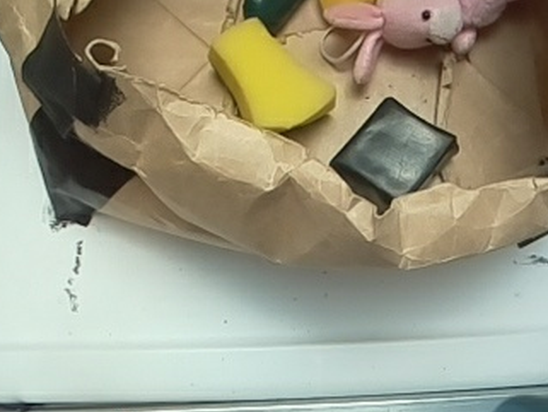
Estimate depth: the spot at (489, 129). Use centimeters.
approximately 29.4 cm
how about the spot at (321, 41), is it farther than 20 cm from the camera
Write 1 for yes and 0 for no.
1
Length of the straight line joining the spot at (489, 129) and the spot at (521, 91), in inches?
approximately 1.0 in
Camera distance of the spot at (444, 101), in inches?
approximately 11.6 in
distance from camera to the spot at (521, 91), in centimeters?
approximately 29.5 cm
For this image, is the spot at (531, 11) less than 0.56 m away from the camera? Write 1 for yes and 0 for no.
1
